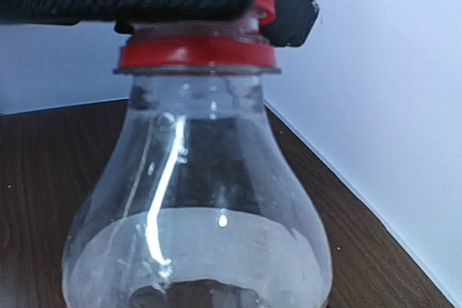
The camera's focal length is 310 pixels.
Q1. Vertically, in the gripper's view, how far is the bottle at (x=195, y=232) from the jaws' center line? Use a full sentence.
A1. In end-effector coordinates, the vertical delta from the gripper's pointing axis to the bottle at (x=195, y=232) is 44 millimeters up.

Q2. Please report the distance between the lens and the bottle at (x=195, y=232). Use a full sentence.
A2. Seen from the camera, the bottle at (x=195, y=232) lies at a depth of 57 millimeters.

